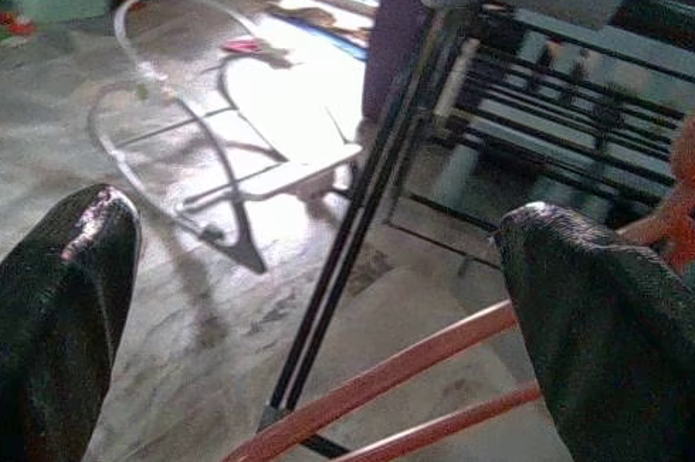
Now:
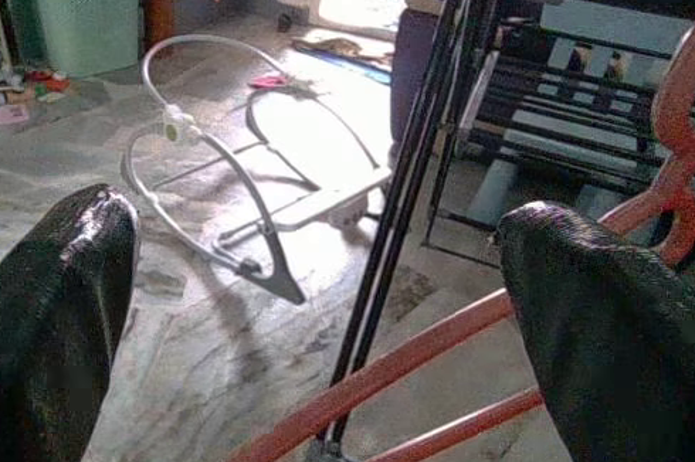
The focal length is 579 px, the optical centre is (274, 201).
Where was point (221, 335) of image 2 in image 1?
[181, 299]
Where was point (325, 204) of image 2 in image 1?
[293, 177]
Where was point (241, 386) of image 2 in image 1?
[199, 351]
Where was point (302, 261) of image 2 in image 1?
[265, 230]
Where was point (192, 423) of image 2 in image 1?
[147, 385]
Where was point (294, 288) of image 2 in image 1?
[256, 257]
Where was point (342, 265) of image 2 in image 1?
[304, 237]
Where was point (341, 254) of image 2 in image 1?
[304, 226]
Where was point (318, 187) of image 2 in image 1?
[286, 159]
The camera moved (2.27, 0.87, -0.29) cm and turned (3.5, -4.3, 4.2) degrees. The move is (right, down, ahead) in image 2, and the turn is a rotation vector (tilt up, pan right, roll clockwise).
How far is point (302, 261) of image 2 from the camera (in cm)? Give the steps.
In image 1: (265, 230)
Lens distortion: small
Without the rotation = (265, 230) rotated by (-3.5, 4.3, -4.2) degrees = (312, 265)
Disparity in x = 312 - 302 = 10 px
Pixels from centre = 312 - 274 = 38 px
Depth = (focal length * move right - pixels from centre * move ahead) / disparity = (579 * 2.27 - 38 * (-0.29)) / 10 = (1314.33 - (-11.02)) / 10 = 1325.35 / 10 = 132.5 cm
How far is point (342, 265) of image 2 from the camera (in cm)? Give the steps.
In image 1: (304, 237)
Lens distortion: small
Without the rotation = (304, 237) rotated by (-3.5, 4.3, -4.2) degrees = (352, 269)
Disparity in x = 352 - 342 = 10 px
Pixels from centre = 352 - 274 = 78 px
Depth = (focal length * move right - pixels from centre * move ahead) / disparity = (579 * 2.27 - 78 * (-0.29)) / 10 = (1314.33 - (-22.62)) / 10 = 1336.95 / 10 = 133.7 cm
